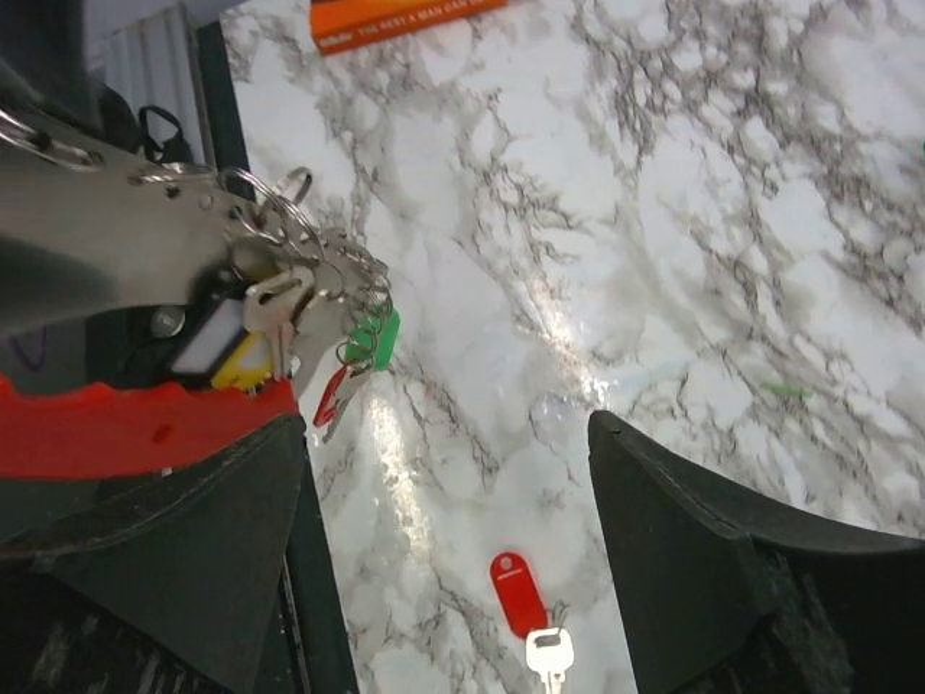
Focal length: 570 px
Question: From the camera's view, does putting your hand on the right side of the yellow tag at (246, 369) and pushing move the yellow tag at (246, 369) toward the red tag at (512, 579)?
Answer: no

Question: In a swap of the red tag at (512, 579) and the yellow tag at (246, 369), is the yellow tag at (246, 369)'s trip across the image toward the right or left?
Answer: right

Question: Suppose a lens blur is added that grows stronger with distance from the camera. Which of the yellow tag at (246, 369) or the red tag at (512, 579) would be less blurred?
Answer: the yellow tag

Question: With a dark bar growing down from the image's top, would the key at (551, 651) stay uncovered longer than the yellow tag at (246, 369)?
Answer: yes

